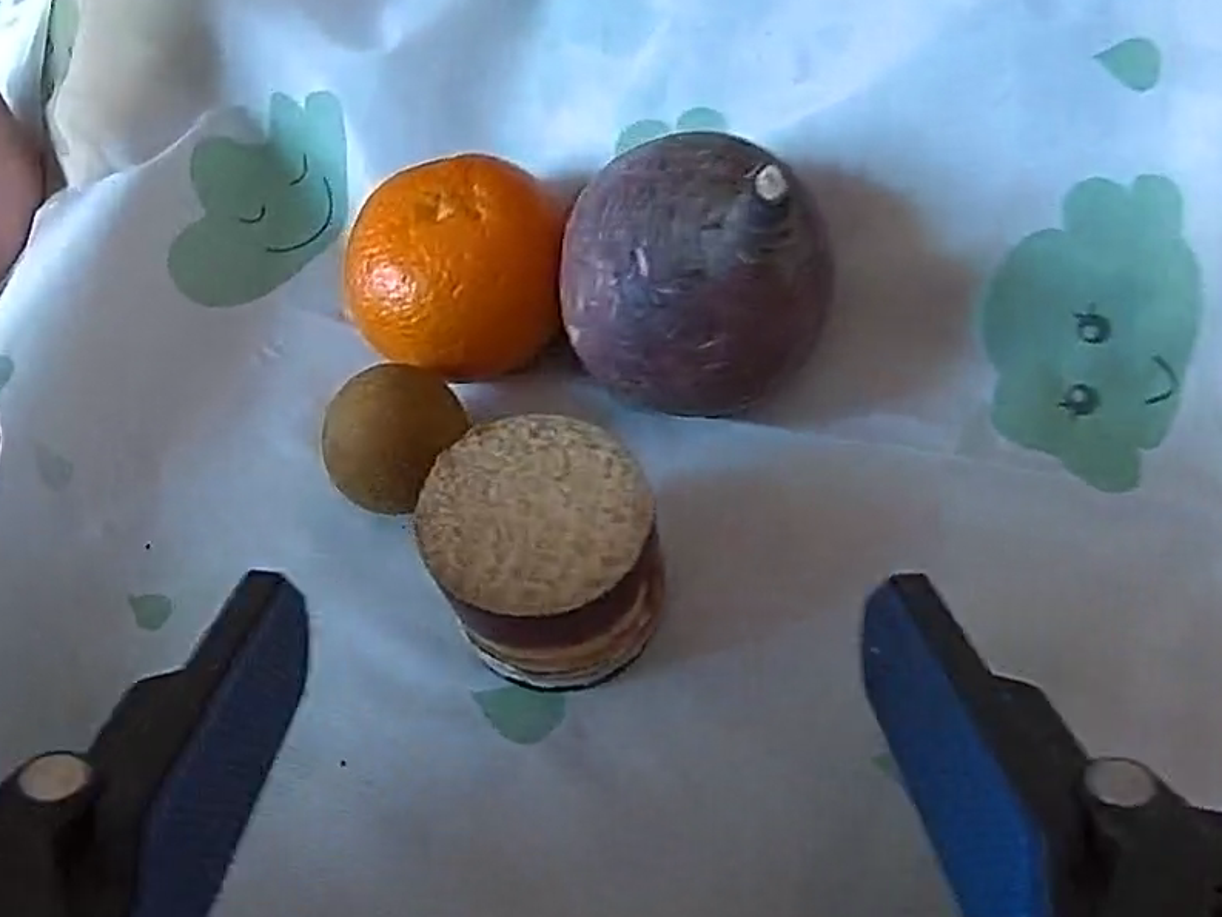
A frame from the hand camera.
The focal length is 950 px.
Because of the small yellow-brown fruit at (393, 421), which side of the frame is the risky lane, right or left?

left

If the picture loses rows of pixels from its top, does the purple fruit at (692, 261) outlast the small yellow-brown fruit at (393, 421)?

no

If the small yellow-brown fruit at (393, 421) slid into the purple fruit at (692, 261), which way would the purple fruit at (692, 261) get knocked from the camera's view, right or left?

right

